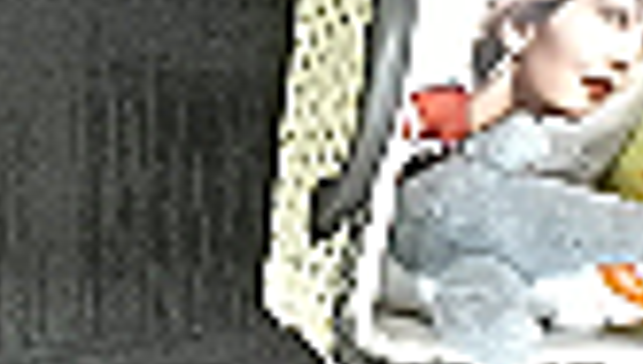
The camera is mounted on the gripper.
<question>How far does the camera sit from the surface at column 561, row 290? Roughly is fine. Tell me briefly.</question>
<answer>Close to 346 mm.</answer>
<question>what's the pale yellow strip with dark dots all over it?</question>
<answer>edge of a spotted item, maybe a bag or case</answer>
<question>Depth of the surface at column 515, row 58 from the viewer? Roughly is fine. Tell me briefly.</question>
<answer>Close to 354 mm.</answer>
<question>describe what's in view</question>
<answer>A blurry close-up of a dark ribbed surface on the left, a pale yellow speckled strip with a dark grey band beside it, and a printed picture of a woman with red lipstick and grey clothing on the right.</answer>
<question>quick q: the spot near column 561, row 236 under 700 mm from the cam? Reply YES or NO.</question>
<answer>YES</answer>
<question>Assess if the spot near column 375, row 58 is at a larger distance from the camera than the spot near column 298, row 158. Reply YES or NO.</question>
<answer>NO</answer>
